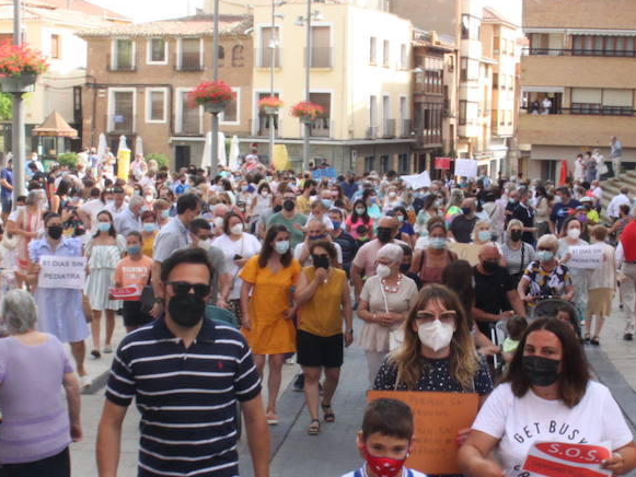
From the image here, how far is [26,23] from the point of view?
215 feet

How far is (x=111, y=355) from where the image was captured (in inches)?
578

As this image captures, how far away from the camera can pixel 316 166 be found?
1718 inches

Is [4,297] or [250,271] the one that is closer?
[4,297]

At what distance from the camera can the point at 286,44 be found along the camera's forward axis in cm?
6510

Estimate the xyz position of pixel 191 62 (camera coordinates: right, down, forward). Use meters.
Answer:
(-6.15, -8.51, 64.21)

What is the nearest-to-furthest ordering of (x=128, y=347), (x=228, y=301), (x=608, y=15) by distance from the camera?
(x=128, y=347) → (x=228, y=301) → (x=608, y=15)

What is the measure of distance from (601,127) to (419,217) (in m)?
35.7

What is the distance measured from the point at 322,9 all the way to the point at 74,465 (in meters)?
55.3

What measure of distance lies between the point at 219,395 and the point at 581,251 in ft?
36.0

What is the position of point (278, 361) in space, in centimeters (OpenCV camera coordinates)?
(-34, 107, 1131)

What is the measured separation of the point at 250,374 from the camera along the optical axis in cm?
550

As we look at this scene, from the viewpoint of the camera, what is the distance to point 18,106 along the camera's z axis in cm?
2001

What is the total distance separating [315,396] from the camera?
1128cm

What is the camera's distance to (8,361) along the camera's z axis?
6922mm

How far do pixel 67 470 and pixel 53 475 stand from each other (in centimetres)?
18

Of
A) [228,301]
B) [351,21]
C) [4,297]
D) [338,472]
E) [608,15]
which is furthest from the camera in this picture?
[351,21]

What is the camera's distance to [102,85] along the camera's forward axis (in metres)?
66.1

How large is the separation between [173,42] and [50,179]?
33414 mm

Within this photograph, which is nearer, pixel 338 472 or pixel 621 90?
pixel 338 472

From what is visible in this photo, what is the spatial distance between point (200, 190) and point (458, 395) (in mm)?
19014

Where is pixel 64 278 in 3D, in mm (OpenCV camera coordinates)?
(-2375, 377, 12320)
